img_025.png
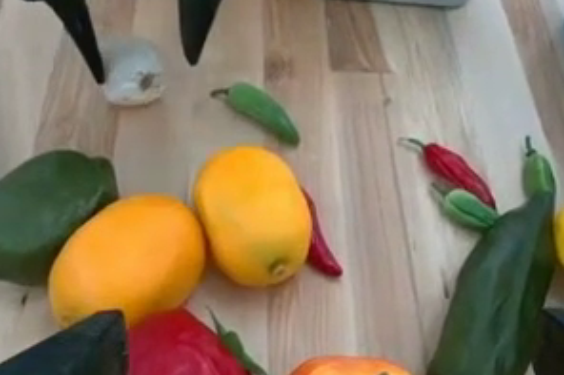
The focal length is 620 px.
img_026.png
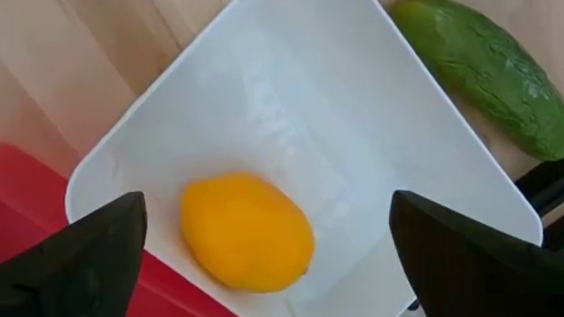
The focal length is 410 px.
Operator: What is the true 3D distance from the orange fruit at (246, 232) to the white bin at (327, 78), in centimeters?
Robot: My estimate is 10.2 cm.
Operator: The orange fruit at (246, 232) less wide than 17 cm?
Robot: yes
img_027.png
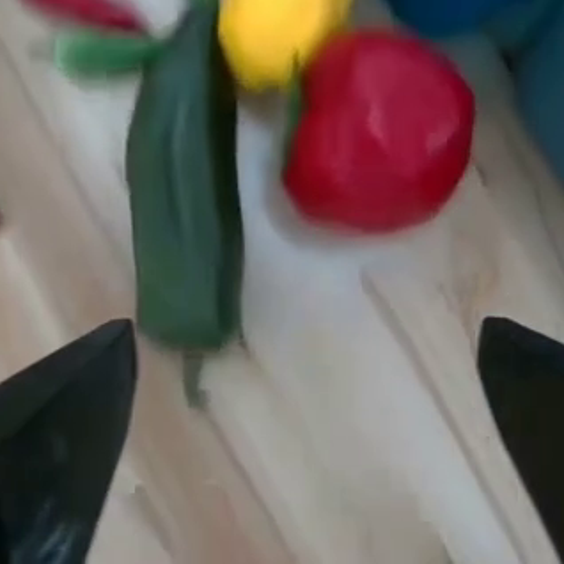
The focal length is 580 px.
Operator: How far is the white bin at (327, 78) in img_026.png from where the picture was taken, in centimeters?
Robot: Roughly 23.5 cm from the viewpoint.
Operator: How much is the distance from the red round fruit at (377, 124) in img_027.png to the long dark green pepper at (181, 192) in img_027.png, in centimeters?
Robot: I'd say 7.0 cm.
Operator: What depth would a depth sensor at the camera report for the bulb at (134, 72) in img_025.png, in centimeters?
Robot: About 35.1 cm from the camera.
